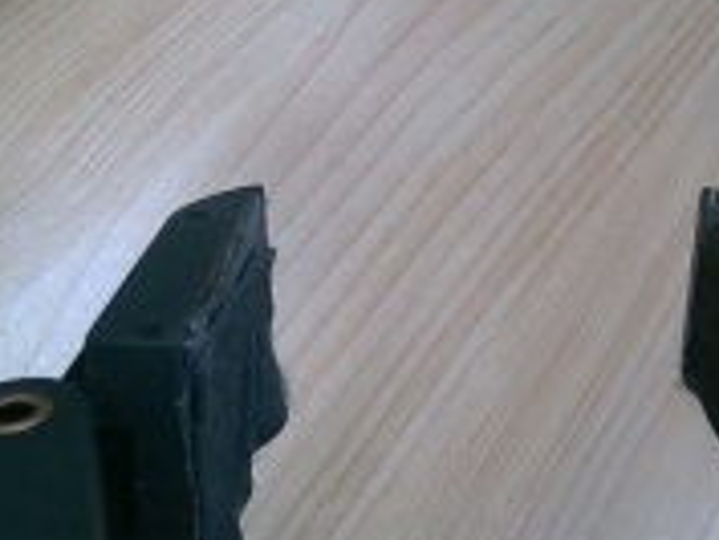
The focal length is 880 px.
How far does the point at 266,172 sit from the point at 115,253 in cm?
3.8

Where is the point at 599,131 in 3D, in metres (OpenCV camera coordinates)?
(0.063, -0.036, 0.228)

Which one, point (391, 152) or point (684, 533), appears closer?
point (684, 533)

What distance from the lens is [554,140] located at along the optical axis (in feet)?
0.731

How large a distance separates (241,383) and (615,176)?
158 millimetres

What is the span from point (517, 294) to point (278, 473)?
69mm

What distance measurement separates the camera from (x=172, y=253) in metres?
0.090

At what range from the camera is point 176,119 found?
19.9 cm

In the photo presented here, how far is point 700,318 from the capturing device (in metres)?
0.096

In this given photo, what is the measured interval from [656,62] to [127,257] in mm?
154

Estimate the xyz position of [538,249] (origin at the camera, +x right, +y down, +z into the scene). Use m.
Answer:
(0.043, -0.005, 0.209)

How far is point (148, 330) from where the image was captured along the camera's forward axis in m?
0.075

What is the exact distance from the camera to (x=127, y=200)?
0.188 meters

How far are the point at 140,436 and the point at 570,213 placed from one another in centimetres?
15.9

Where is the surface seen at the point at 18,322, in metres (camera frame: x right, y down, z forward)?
(-0.065, 0.010, 0.173)

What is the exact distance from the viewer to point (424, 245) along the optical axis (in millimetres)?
201

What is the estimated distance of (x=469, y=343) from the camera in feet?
0.638

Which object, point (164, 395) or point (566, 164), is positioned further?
point (566, 164)

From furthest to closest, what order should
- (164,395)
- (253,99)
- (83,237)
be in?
(253,99)
(83,237)
(164,395)

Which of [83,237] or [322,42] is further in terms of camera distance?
[322,42]

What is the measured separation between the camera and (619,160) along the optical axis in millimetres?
226

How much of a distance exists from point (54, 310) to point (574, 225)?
0.120 meters

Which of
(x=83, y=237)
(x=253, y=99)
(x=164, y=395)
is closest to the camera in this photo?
(x=164, y=395)
